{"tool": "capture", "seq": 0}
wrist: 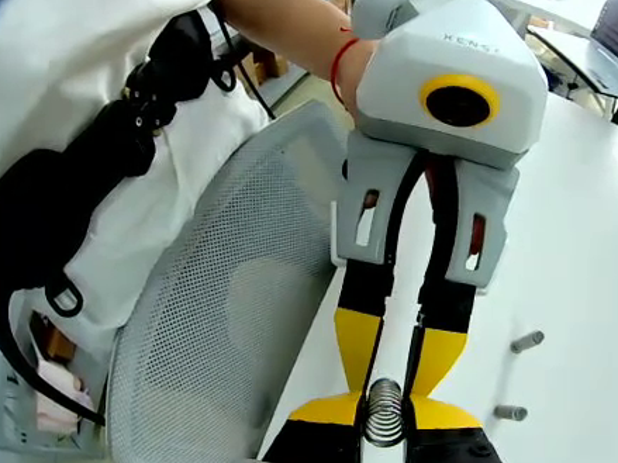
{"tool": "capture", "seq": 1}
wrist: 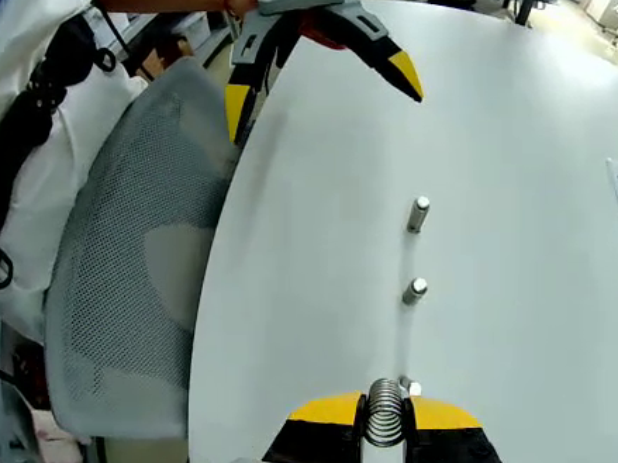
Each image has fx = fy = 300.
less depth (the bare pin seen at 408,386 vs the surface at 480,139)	bare pin seen at 408,386
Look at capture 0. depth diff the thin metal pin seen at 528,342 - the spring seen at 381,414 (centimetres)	13.0
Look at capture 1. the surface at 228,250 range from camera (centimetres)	34.1
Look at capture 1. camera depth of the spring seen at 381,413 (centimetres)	9.1
